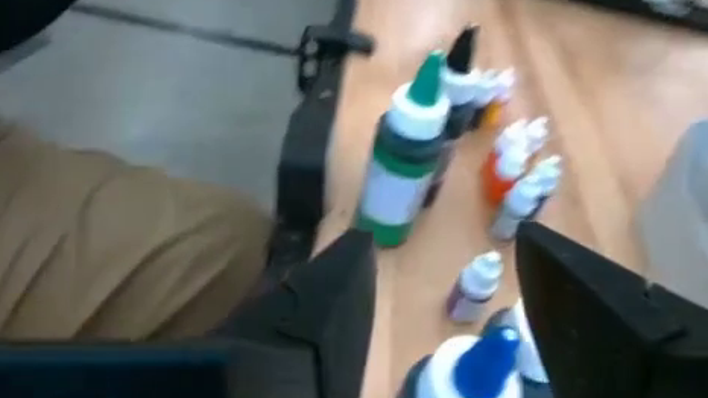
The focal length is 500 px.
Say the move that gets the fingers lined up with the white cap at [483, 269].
right by 2.9 cm, down by 7.7 cm
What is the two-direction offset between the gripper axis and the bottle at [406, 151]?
left by 0.8 cm, down by 2.4 cm
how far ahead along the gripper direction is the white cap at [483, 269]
around 10.7 cm
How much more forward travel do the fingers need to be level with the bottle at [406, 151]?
around 12.7 cm
